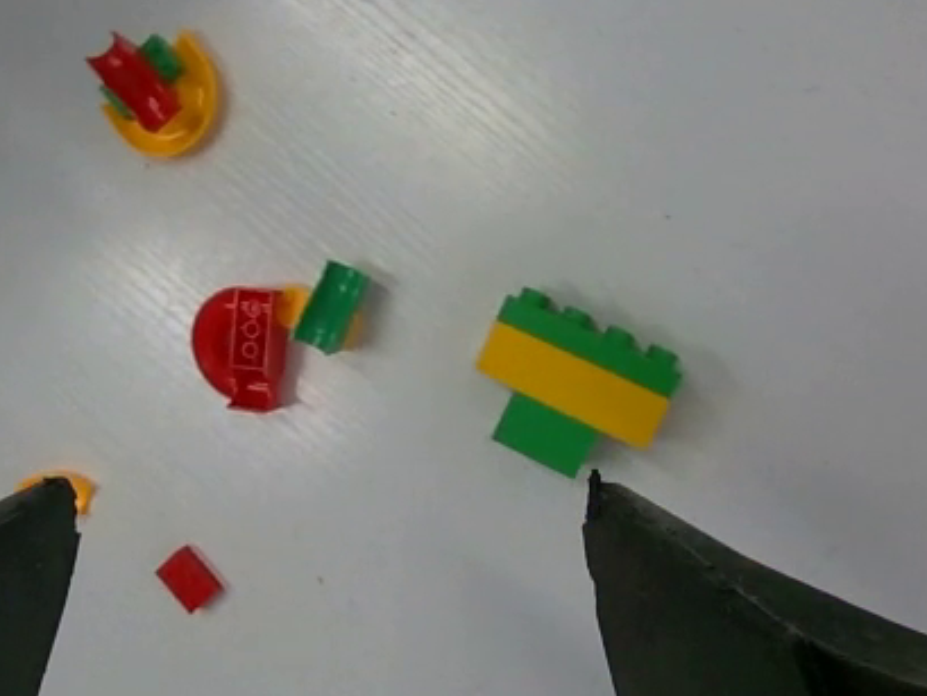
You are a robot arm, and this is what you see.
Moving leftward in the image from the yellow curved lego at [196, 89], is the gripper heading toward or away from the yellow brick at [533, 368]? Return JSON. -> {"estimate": "away from"}
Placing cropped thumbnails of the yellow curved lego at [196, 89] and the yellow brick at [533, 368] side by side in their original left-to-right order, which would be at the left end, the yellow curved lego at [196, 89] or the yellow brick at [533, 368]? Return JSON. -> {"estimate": "the yellow curved lego"}
